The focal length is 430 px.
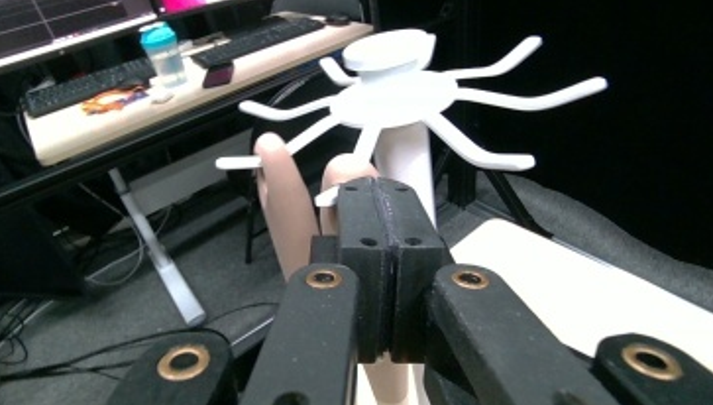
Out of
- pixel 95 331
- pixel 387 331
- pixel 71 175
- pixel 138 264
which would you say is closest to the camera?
pixel 387 331

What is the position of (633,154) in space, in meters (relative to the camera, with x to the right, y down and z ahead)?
(0.800, -0.138, 1.255)

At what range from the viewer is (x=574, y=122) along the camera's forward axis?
1.345 meters

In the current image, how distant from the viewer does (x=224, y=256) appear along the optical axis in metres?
1.714

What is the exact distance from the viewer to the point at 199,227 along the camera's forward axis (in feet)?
6.250

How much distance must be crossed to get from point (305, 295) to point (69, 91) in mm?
1481

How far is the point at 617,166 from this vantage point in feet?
4.303

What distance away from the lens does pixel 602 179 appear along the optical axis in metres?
1.376

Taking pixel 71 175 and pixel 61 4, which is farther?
pixel 61 4

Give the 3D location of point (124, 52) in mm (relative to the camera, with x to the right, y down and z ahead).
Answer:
(-783, -506, 1422)

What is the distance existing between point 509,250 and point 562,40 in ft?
2.878

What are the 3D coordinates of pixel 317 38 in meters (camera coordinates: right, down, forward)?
(-0.130, -0.537, 1.412)

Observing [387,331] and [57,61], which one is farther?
[57,61]

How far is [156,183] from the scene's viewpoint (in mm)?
1558

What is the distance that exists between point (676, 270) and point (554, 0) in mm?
905

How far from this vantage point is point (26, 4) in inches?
45.48

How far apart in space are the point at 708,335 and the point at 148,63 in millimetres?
1483

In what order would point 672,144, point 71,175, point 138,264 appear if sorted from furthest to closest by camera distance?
point 138,264 → point 672,144 → point 71,175

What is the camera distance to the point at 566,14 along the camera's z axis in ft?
3.966

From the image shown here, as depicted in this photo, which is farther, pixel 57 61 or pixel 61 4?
pixel 57 61

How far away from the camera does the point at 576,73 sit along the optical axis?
1.267 metres

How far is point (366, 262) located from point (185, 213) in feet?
6.841

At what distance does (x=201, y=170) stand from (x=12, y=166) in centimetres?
60.0
